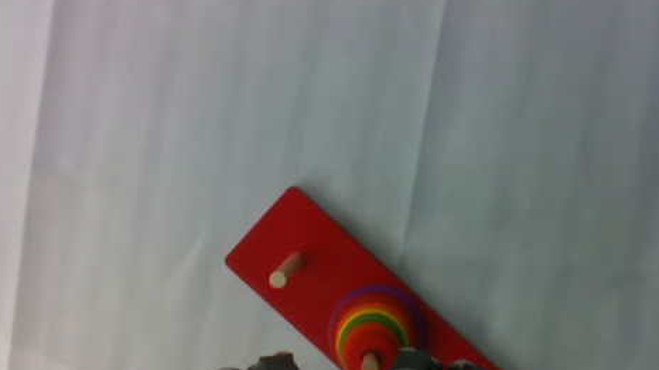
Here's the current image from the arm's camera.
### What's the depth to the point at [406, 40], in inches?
13.8 in

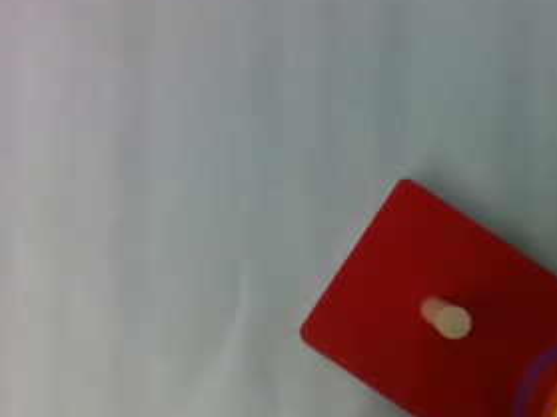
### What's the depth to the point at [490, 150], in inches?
10.8 in

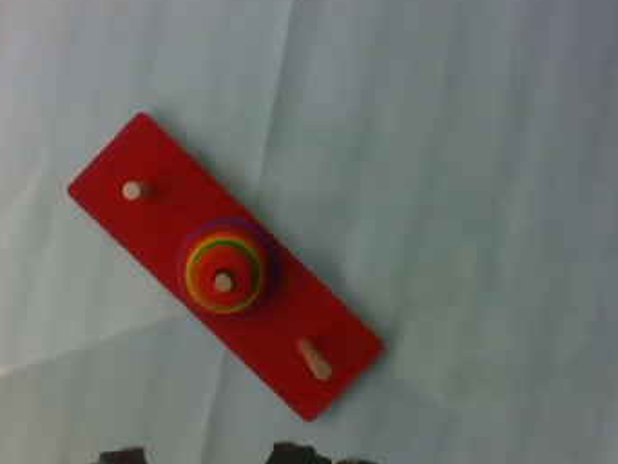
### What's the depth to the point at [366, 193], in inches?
17.3 in

